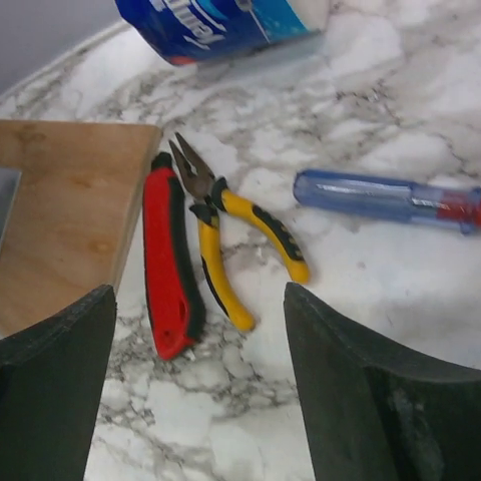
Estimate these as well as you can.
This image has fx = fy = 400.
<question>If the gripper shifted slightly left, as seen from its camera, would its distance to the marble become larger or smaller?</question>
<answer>Larger</answer>
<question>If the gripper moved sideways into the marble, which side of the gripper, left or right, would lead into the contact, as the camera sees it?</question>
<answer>Right</answer>
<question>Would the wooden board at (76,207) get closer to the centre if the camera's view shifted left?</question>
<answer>Yes</answer>
